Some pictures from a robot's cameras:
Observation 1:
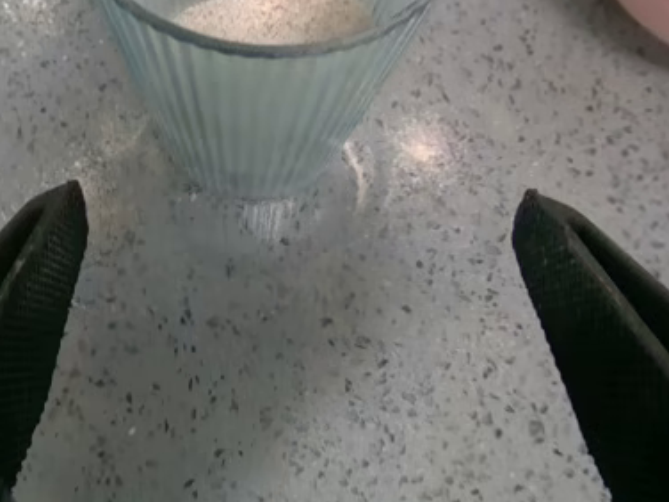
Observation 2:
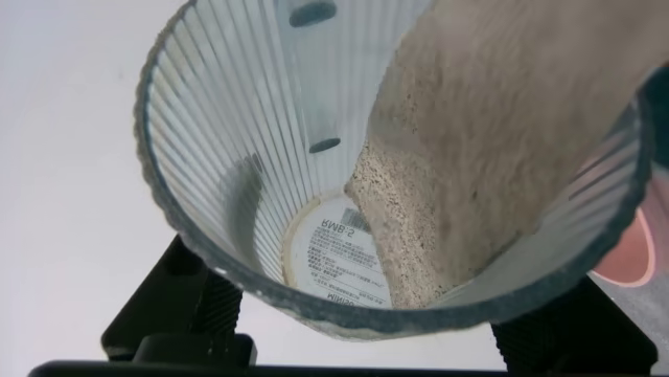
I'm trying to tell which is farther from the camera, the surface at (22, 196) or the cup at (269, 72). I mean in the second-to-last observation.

Farther: the surface at (22, 196)

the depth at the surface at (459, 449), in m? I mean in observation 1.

Somewhere near 0.198 metres.

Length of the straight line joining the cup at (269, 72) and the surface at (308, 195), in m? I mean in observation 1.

My estimate is 0.104 metres.

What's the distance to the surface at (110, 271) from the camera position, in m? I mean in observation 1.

Approximately 0.190 metres.

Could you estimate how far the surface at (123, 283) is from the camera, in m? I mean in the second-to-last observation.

It's roughly 0.190 metres from the lens.

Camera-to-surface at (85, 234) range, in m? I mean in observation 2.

About 0.347 metres.

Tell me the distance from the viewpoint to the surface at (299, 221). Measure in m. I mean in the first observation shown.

I'd say 0.206 metres.

